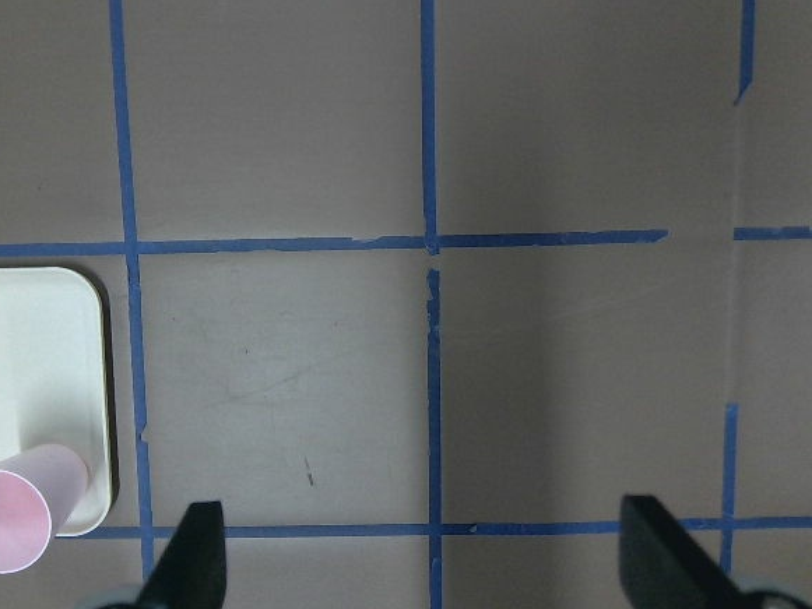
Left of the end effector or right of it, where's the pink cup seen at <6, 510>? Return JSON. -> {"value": "left"}
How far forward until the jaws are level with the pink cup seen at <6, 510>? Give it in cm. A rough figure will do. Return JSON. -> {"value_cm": 30}
